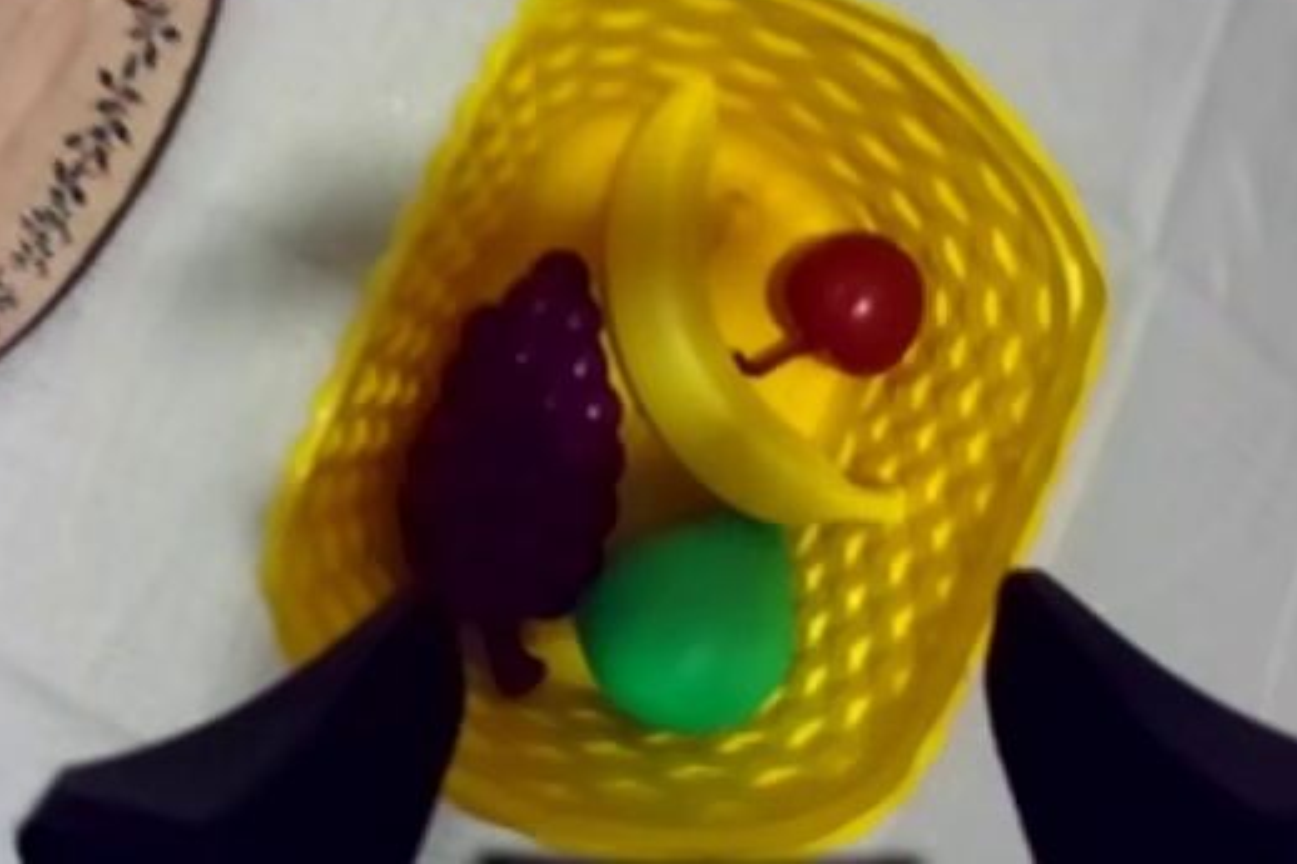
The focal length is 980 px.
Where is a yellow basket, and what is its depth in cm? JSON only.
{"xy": [1050, 249], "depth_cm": 26.5}
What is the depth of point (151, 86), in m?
0.24
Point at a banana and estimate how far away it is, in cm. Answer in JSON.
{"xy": [684, 324], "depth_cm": 28.8}
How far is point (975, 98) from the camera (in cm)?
23.8
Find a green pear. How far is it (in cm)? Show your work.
Location: (692, 617)
Endpoints: (577, 623), (794, 623)
Size in the image = 794 - 577 = 217 px
Physical size: about 6.4 cm
Depth = focal length * physical size / size in the image = 980 * 6.4 / 217 = 28.9 cm
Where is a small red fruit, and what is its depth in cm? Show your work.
Location: (855, 299)
Endpoints: (769, 304), (922, 304)
Size in the image = 922 - 769 = 153 px
Physical size: about 5.0 cm
Depth = focal length * physical size / size in the image = 980 * 5.0 / 153 = 32.0 cm
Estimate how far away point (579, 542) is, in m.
0.27
